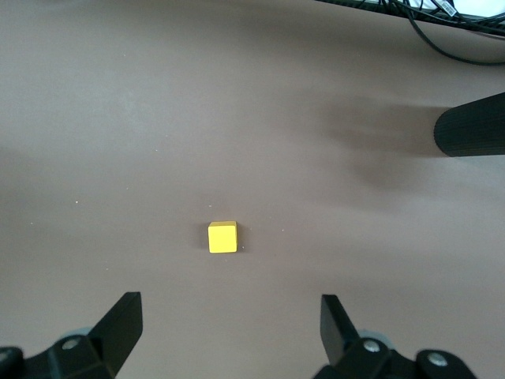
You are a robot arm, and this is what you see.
how far left-right is the block relative to the hand
Report lengths in inches.
1.7 to the left
How much more forward travel do the fingers need to be level with the block? Report lengths in inches. Leave out the unit.
15.3
